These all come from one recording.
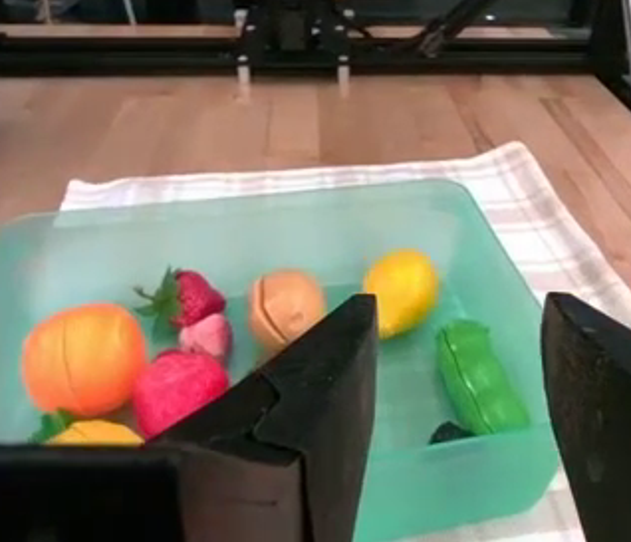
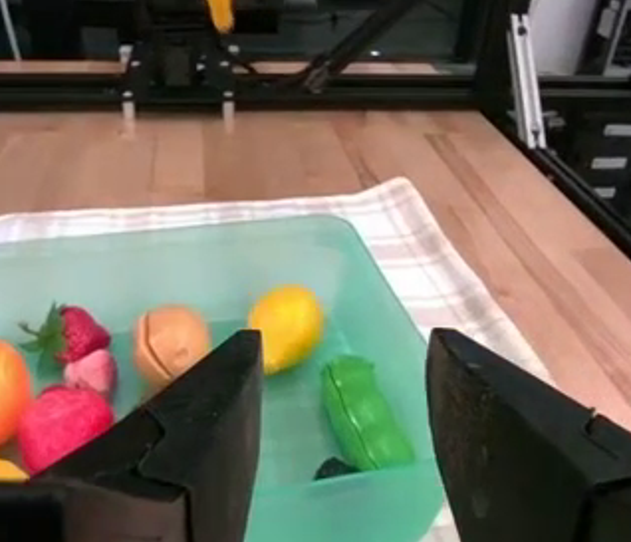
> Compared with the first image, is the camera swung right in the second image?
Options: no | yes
yes
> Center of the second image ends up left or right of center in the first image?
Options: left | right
right
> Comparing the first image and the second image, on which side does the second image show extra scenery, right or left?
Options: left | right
right
